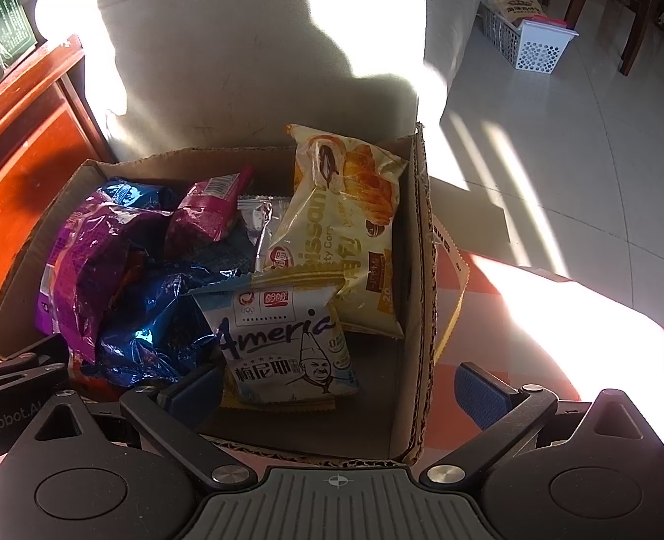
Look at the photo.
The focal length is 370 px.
Operator: whats closer to the camera the spot at pixel 635,275 or the beige armchair at 265,51
Robot: The beige armchair at 265,51 is closest.
Operator: Next, the distance between the beige armchair at 265,51 and the spot at pixel 530,426.
Robot: 24.0 cm or so.
Operator: Taking 10 cm as the threshold, is the spot at pixel 536,350 beyond it from the camera? Yes or no?
Robot: Yes
Operator: Estimate the camera's range to the spot at pixel 534,129.
Robot: Around 85.7 cm.
Operator: What depth does the camera see the spot at pixel 530,426 at?
Robot: Estimated at 7.0 cm.
Operator: Find the distance between the spot at pixel 259,21 and the camera.
Robot: It's about 18.9 cm away.
Operator: Give me the direct distance from the spot at pixel 259,21 to the spot at pixel 635,275.
Robot: I'd say 83.3 cm.
